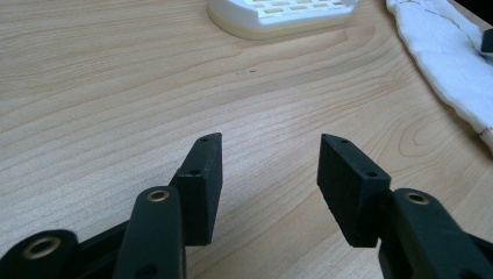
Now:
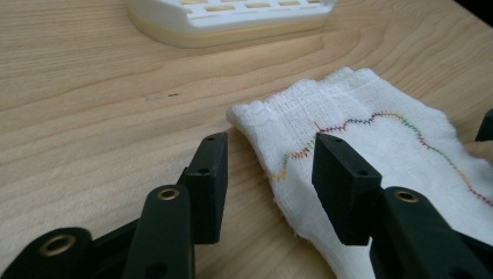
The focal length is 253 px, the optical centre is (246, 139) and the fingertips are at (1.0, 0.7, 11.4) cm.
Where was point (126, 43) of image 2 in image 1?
[213, 37]
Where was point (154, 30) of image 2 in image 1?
[231, 27]
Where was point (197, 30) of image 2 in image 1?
[263, 27]
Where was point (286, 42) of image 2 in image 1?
[319, 35]
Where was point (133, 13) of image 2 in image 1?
[216, 15]
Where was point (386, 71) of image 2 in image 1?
[396, 57]
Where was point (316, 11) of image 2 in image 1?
[341, 10]
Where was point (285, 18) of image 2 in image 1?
[320, 16]
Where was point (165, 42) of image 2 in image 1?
[239, 36]
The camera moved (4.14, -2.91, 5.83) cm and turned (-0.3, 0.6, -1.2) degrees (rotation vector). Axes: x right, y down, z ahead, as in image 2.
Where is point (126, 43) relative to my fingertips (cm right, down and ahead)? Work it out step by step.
Match in image 1: (213, 37)
Lens distortion: small
With the camera's turn undone = (213, 37) rotated by (0.3, -0.6, 1.2) degrees = (212, 35)
Parallax in x = 212 - 126 = 86 px
Pixels from centre = 212 - 246 = -34 px
Depth = (focal length * move right - pixels from centre * move ahead) / parallax = (253 * 4.14 - (-34) * 5.83) / 86 = (1047.42 - (-198.22)) / 86 = 1245.64 / 86 = 14.5 cm
Right of the camera: about -7.0 cm
Down from the camera: about -5.6 cm
Offset = (right, down, depth) - fingertips = (-7.0, -5.6, 14.5) - (1.0, 0.7, 11.4) = (-8.0, -6.3, 3.1) cm
Would closing now pinch that exact spot? no
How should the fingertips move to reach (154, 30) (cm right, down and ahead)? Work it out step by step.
Match in image 1: (231, 27)
Lens distortion: small
With the camera's turn undone = (231, 27) rotated by (0.3, -0.6, 1.2) degrees = (231, 25)
Parallax in x = 231 - 154 = 77 px
Pixels from centre = 231 - 246 = -15 px
Depth = (focal length * move right - pixels from centre * move ahead) / parallax = (253 * 4.14 - (-15) * 5.83) / 77 = (1047.42 - (-87.45)) / 77 = 1134.87 / 77 = 14.7 cm
Right of the camera = (x - centre x) * depth / focal length = (154 - 246) * 14.7 / 253 = -5.3 cm
Down from the camera = (y - centre y) * depth / focal length = (30 - 139) * 14.7 / 253 = -6.3 cm
Offset = (right, down, depth) - fingertips = (-5.3, -6.3, 14.7) - (1.0, 0.7, 11.4) = (-6.3, -7.0, 3.3) cm
Would closing now pinch that exact spot? no
